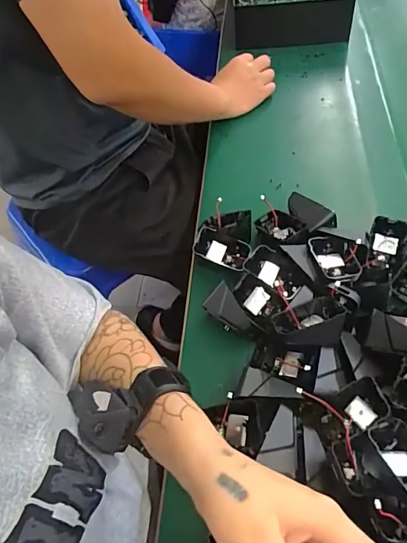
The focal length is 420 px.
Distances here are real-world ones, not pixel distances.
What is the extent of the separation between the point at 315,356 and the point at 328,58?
660mm

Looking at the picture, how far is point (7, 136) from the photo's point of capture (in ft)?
1.986

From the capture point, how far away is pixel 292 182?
613 mm

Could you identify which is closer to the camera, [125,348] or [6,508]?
[6,508]

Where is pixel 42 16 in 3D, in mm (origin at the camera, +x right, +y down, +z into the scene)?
(-184, -291, 474)

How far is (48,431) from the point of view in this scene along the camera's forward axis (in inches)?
10.40

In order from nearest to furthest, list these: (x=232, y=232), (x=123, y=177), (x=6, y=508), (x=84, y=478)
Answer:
1. (x=6, y=508)
2. (x=84, y=478)
3. (x=232, y=232)
4. (x=123, y=177)

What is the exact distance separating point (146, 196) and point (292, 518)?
0.506m

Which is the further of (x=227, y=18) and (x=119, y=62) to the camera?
(x=227, y=18)

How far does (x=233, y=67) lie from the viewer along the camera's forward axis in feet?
2.380

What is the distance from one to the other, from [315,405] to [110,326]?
216mm

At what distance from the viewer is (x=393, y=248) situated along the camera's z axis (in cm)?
51.0

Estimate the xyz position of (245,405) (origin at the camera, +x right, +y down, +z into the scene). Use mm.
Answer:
(41, 129, 411)

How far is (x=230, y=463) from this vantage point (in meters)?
0.265

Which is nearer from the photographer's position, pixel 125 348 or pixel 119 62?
pixel 125 348

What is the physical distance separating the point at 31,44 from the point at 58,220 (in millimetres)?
271

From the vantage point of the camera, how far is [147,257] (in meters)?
0.722

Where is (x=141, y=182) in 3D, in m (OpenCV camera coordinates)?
(-0.096, -0.138, 0.650)

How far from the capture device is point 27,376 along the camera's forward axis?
288 millimetres

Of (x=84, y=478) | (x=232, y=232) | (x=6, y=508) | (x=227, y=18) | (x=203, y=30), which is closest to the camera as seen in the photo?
(x=6, y=508)

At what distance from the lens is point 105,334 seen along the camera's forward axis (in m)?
0.392

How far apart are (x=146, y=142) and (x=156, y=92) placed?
7.27 inches

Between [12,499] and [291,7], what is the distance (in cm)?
90.7
